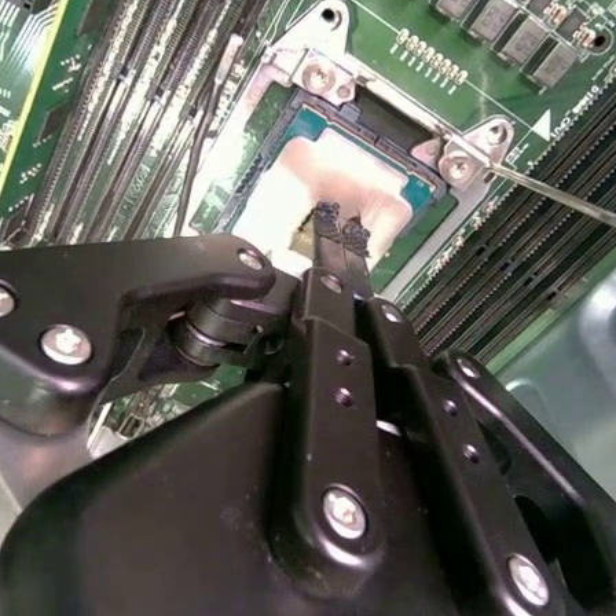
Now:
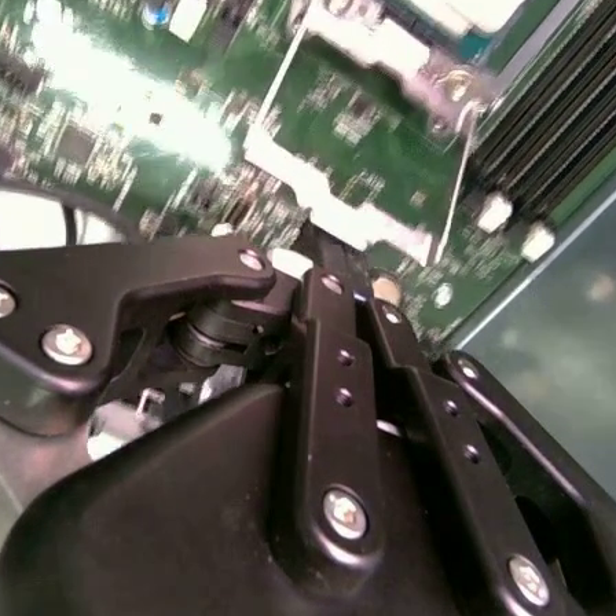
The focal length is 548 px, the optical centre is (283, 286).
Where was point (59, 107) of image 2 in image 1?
out of view
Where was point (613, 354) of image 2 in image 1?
hidden
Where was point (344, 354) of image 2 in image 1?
on the gripper
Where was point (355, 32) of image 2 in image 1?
hidden
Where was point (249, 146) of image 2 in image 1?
hidden
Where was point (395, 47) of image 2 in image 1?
hidden
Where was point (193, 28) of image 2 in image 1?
hidden
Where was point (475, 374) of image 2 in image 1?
on the gripper
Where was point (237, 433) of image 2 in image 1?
on the gripper
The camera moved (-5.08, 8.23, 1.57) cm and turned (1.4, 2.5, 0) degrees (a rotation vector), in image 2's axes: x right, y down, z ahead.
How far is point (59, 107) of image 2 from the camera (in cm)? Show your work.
In image 1: out of view, so can't triangulate
Depth ≈ 18.1 cm
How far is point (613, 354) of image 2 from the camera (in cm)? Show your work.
In image 1: hidden, so can't triangulate
Depth ≈ 16.8 cm
